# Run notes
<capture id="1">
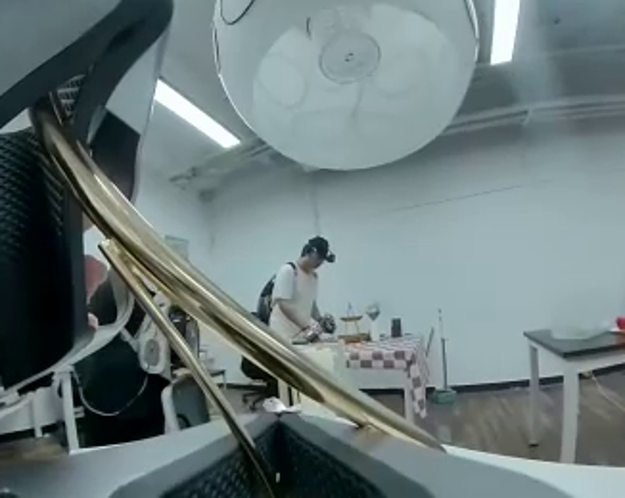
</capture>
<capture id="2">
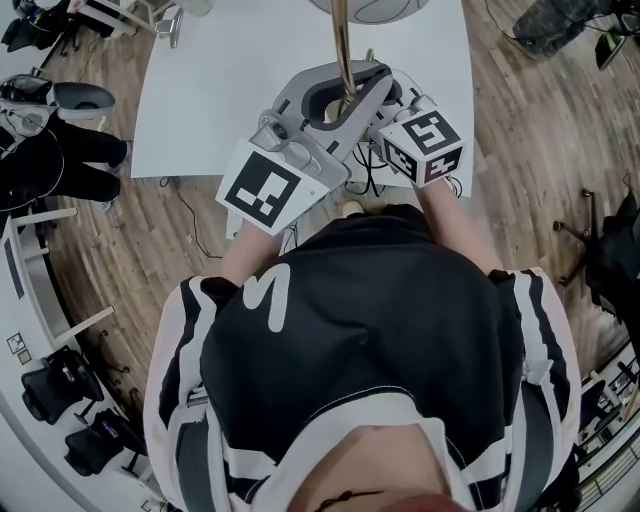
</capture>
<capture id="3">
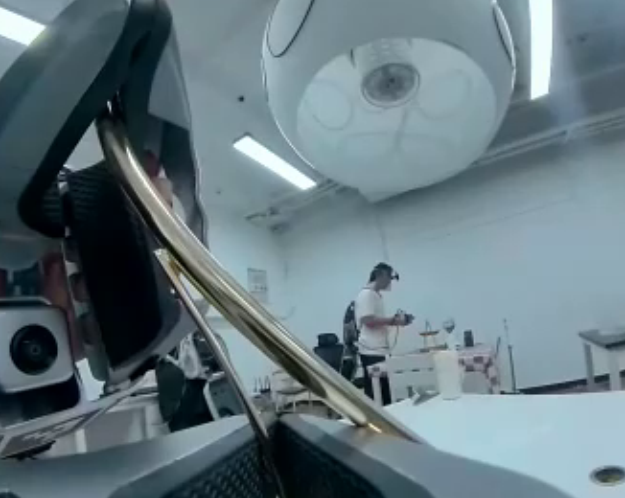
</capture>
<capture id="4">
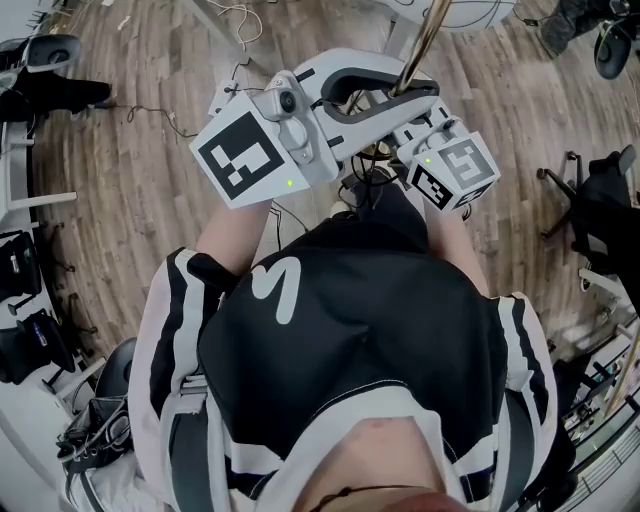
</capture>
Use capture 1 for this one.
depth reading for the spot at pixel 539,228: 2.74 meters
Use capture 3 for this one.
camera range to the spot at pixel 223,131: 2.95 meters
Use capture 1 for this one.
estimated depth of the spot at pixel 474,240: 3.01 meters
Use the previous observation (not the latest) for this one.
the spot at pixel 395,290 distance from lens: 3.90 meters
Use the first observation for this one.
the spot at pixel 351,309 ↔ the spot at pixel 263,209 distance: 1.83 meters
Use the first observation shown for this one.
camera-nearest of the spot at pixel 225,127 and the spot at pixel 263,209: the spot at pixel 225,127
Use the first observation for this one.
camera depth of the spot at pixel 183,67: 2.35 meters
